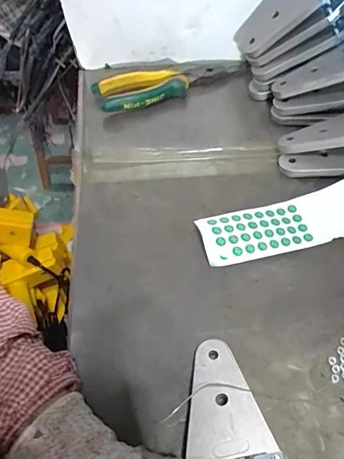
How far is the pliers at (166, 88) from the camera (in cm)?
48.6
